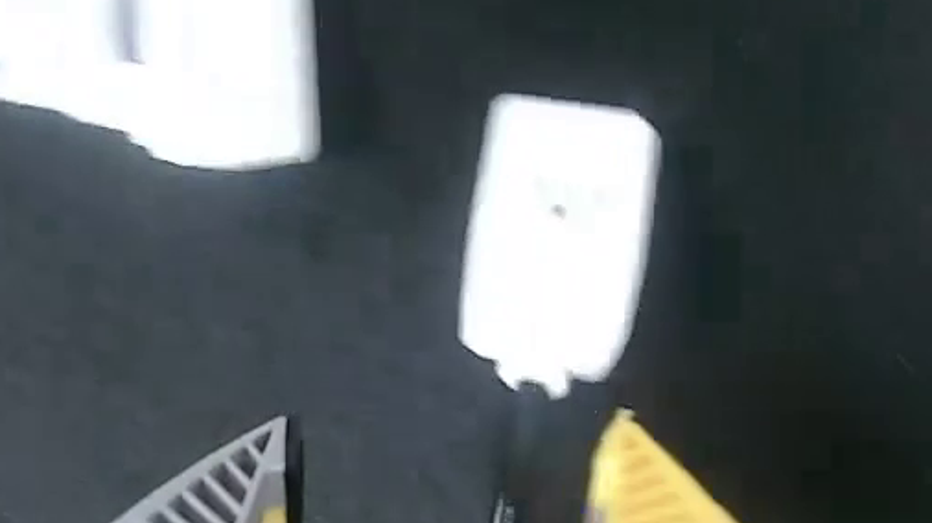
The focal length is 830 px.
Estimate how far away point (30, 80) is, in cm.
16.6
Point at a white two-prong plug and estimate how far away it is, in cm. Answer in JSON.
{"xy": [562, 240], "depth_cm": 16.2}
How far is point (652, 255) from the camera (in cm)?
16.9
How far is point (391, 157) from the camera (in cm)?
17.4
